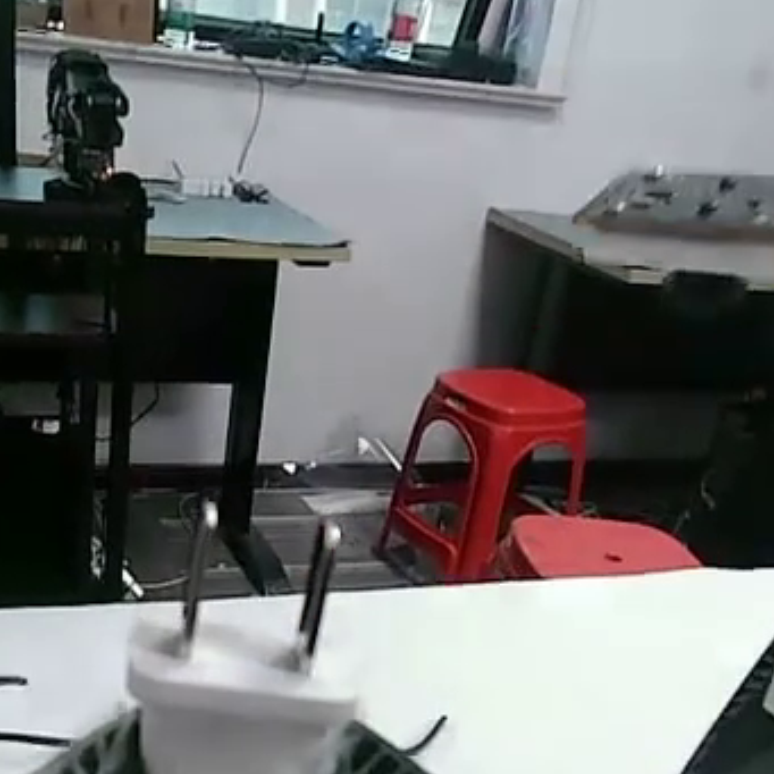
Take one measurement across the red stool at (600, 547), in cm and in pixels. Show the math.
True span ≈ 27.8 cm
Edges: (500, 547), (684, 547)
Apparent span = 684 - 500 = 184 px
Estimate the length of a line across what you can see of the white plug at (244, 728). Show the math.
True span ≈ 2.3 cm
Edges: (142, 739), (352, 718)
Apparent span = √((352 - 142)² + (739 - 718)²) = 211 px
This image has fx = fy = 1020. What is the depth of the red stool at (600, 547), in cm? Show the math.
Depth = focal length × true span / apparent span = 1020 × 27.8 / 184 = 154.1 cm
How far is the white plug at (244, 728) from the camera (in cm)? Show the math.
Depth = focal length × true span / apparent span = 1020 × 2.3 / 211 = 11.1 cm
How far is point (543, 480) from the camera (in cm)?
244.3
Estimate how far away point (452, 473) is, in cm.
252.4
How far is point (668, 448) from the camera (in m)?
2.596
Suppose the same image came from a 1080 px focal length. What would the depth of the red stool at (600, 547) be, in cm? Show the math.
Depth = focal length × true span / apparent span = 1080 × 27.8 / 184 = 163.2 cm
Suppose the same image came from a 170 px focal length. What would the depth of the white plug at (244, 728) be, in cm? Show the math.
Depth = focal length × true span / apparent span = 170 × 2.3 / 211 = 1.9 cm
